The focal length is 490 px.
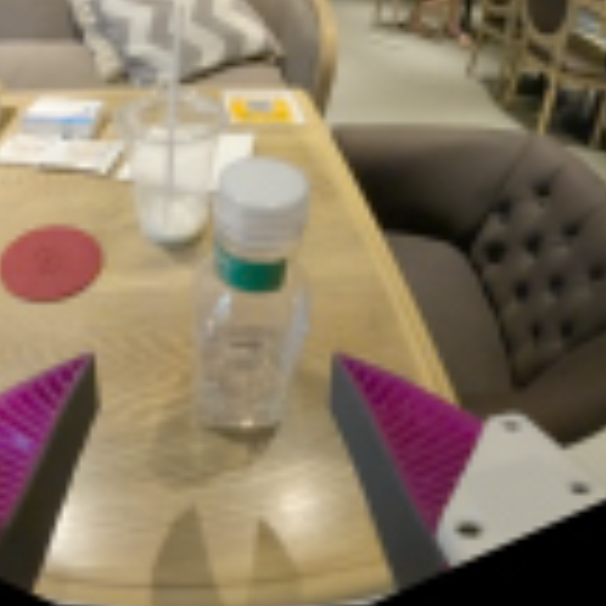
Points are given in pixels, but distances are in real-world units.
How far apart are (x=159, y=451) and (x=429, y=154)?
0.694 metres

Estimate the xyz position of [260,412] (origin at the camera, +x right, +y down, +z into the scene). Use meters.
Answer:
(-0.022, 0.065, 0.283)

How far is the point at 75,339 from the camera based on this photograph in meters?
0.319

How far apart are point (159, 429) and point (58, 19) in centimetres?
145.8

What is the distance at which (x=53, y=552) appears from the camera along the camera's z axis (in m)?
0.216

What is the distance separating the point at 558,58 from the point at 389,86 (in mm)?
996

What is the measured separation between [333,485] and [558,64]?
8.046 ft

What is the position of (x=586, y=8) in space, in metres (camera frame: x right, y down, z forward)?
(1.643, -1.406, 1.963)

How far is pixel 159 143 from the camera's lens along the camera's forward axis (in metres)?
0.321

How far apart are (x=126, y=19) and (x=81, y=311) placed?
1.055 m

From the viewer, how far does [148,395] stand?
0.301 meters

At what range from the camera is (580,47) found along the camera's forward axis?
2.249m

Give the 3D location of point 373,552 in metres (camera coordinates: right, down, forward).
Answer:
(0.045, 0.144, 0.248)

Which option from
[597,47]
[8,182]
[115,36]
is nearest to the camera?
[8,182]

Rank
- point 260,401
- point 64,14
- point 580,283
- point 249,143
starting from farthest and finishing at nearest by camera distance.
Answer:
point 64,14 → point 580,283 → point 249,143 → point 260,401

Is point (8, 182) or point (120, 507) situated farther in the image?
point (8, 182)

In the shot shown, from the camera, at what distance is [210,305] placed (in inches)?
9.02

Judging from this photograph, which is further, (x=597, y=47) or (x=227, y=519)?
(x=597, y=47)

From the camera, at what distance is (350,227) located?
1.482 feet

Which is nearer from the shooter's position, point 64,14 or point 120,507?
point 120,507

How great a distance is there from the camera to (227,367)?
247 millimetres

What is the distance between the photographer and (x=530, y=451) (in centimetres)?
10.4

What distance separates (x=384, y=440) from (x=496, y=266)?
0.749 meters
